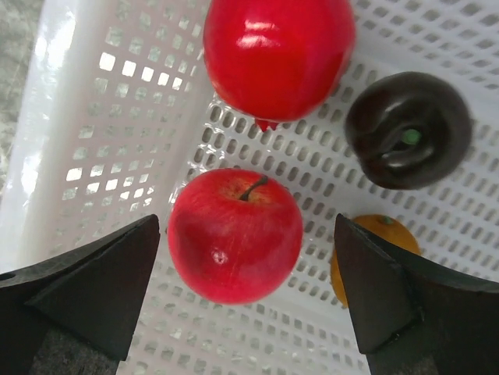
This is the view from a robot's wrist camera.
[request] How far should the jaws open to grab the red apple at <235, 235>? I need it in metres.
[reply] 0.073
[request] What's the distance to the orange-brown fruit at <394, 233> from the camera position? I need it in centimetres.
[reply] 18.8
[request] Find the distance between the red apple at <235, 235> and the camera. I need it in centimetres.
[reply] 14.7
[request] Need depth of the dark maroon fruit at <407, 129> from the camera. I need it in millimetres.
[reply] 150
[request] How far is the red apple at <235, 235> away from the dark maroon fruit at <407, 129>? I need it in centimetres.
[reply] 9.9
